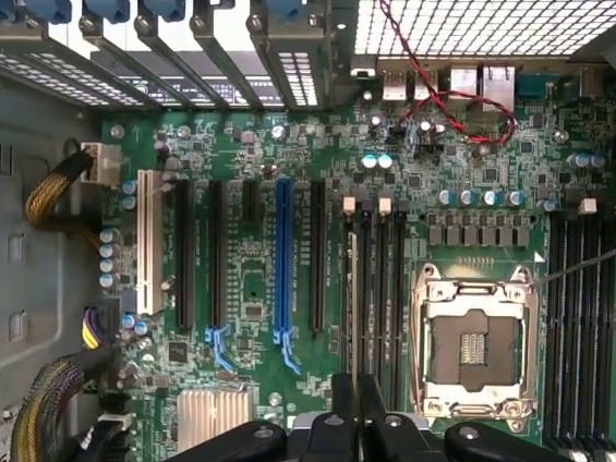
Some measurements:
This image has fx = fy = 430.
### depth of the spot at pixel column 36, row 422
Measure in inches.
I'd say 7.6in.

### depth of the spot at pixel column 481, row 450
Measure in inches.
I'd say 3.7in.

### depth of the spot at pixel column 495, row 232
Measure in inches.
I'd say 10.0in.

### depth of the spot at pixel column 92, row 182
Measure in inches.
I'd say 10.0in.

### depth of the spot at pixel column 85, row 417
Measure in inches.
I'd say 10.6in.

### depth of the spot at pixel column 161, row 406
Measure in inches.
I'd say 10.8in.

